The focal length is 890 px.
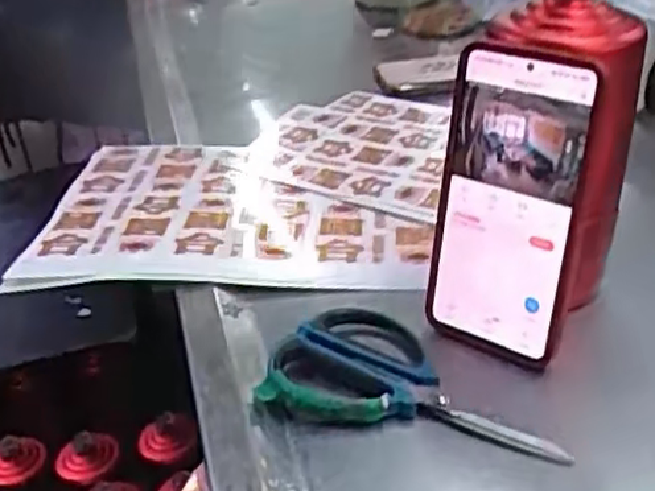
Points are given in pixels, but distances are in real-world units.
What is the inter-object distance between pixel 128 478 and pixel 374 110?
0.537 meters

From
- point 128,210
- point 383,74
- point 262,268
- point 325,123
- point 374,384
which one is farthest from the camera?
point 383,74

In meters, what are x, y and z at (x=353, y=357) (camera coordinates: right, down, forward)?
(0.015, 0.063, 0.502)

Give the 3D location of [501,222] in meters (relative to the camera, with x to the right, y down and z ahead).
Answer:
(0.096, -0.013, 0.491)

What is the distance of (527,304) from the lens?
1.586 ft

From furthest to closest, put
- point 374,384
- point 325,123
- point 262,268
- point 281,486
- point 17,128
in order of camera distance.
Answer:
point 17,128 > point 325,123 > point 262,268 > point 374,384 > point 281,486

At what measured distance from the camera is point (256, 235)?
624 mm

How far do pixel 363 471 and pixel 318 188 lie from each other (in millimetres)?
304

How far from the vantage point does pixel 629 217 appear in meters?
0.646

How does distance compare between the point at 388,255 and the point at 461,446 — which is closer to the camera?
the point at 461,446

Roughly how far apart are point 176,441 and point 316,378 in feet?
1.990

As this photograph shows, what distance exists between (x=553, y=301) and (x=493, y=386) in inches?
2.39

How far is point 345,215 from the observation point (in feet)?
2.173

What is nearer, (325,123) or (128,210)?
(128,210)

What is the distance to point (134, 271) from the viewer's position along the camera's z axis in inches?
22.78

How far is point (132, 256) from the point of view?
1.948 ft

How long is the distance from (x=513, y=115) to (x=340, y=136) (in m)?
0.338

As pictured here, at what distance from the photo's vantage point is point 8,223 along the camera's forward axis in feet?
4.776

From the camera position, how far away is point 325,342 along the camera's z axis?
1.680 feet

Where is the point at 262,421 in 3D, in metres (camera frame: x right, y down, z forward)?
(-0.034, 0.092, 0.465)

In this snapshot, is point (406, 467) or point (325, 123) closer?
point (406, 467)

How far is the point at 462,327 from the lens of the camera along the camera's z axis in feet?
1.680

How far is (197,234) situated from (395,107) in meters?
0.314
